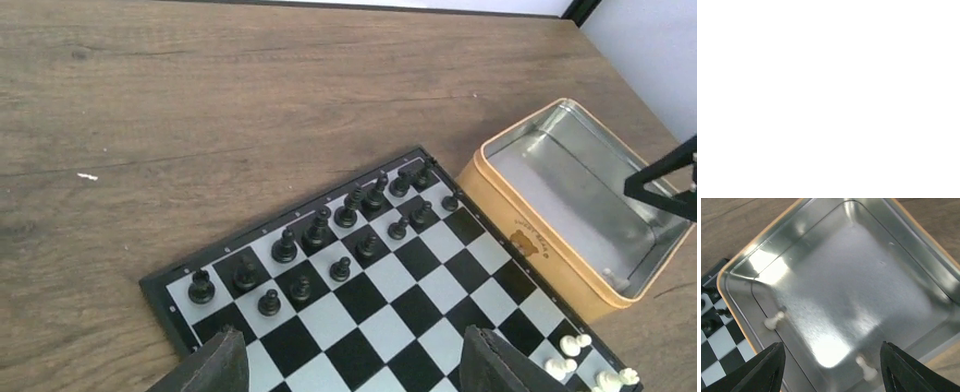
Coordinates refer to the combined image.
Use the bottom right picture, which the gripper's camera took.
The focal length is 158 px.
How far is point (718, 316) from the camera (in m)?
0.20
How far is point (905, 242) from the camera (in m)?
0.17
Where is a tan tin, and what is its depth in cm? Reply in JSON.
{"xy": [741, 266], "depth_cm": 17.1}
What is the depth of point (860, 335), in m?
0.18
